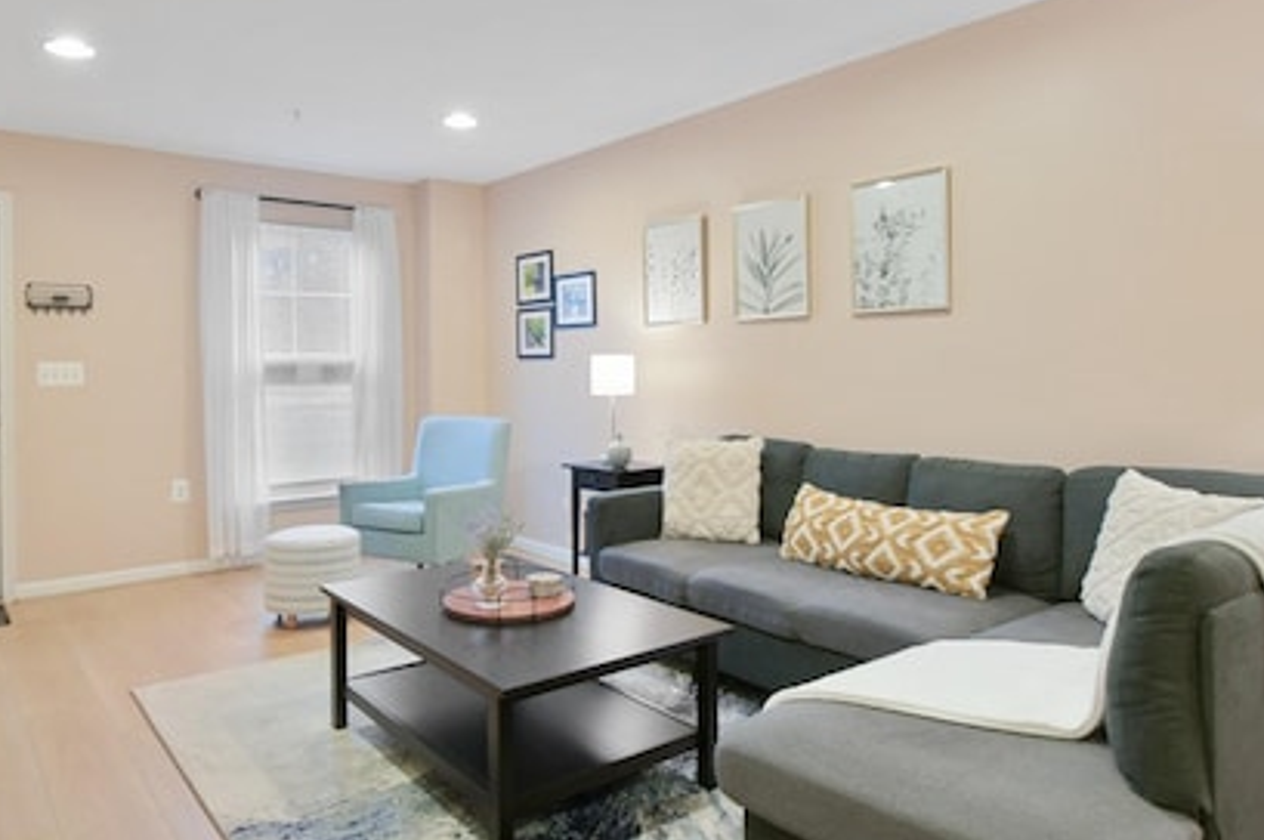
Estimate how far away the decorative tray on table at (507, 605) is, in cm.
267.6
